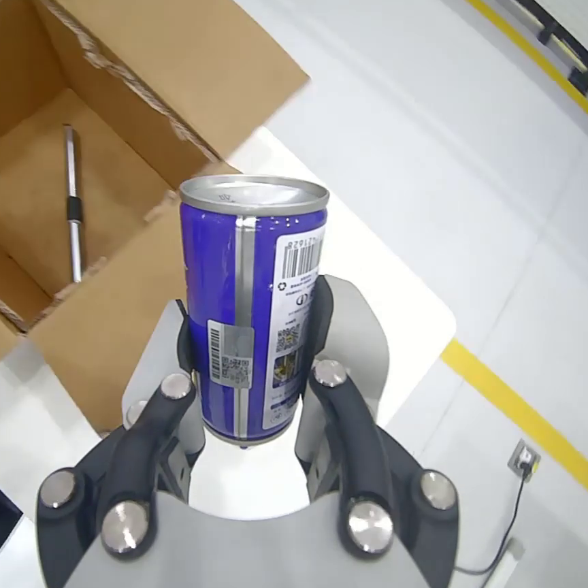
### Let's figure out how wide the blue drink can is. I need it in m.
0.04 m

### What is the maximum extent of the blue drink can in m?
0.09 m

